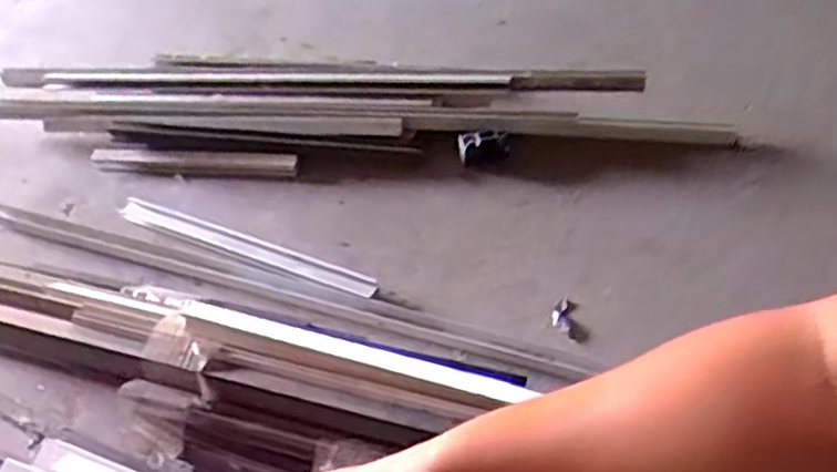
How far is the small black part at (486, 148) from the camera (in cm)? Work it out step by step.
Edges: (457, 151), (508, 141)
Real span ≈ 7.6 cm
Span in pixels = √((508 - 457)² + (151 - 141)²) = 52 px
Focal length ≈ 780 px
Distance = focal length × real span / span in pixels = 780 × 7.6 / 52 = 114.0 cm
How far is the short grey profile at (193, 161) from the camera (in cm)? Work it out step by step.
Edges: (91, 160), (297, 165)
Real span ≈ 31.4 cm
Span in pixels = √((297 - 91)² + (165 - 160)²) = 206 px
Distance = focal length × real span / span in pixels = 780 × 31.4 / 206 = 118.9 cm
